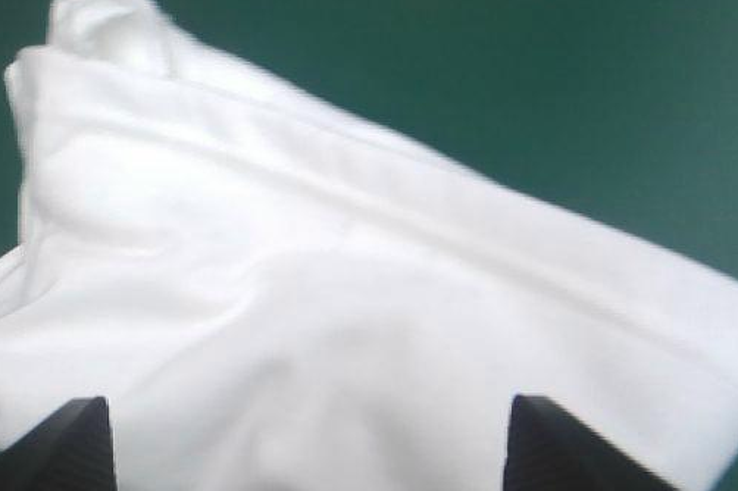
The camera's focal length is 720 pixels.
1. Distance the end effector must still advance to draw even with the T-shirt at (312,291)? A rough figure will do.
About 129 millimetres
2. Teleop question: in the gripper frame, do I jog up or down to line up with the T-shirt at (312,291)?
Down
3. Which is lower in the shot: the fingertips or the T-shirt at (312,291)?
The fingertips
